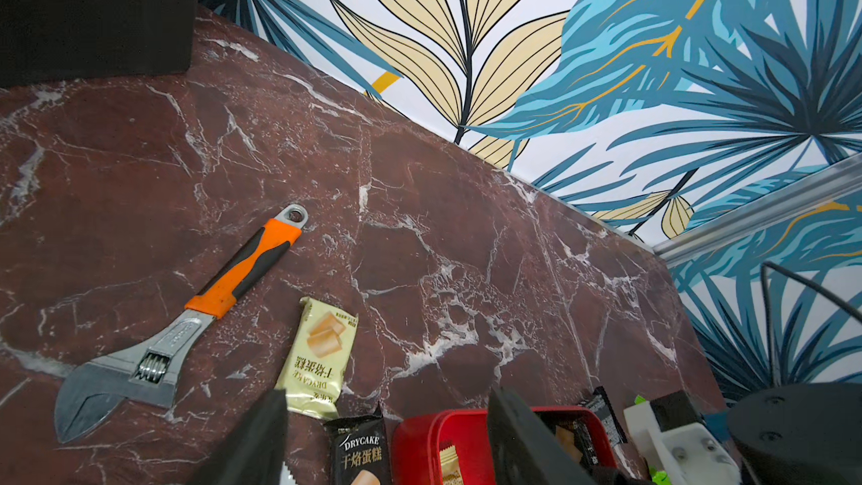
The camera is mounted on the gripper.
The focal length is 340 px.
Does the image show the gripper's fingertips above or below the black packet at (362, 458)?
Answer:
The gripper's fingertips appear above the black packet at (362, 458) in the image.
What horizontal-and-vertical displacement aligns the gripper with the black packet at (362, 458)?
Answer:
The offset is 0.6 inches to the left and 6.3 inches down.
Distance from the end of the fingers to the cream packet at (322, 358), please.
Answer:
approx 7.0 inches
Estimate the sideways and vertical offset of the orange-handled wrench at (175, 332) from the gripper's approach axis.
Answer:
In the gripper's frame, pointing the fingers straight at the orange-handled wrench at (175, 332) calls for a shift of 5.5 inches to the left and 3.2 inches down.
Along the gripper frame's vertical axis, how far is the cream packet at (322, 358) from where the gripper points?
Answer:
The gripper's vertical error to the cream packet at (322, 358), expressed in its own frame, is 4.8 inches down.
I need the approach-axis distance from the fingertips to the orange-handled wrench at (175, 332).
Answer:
Around 4.1 inches to go.
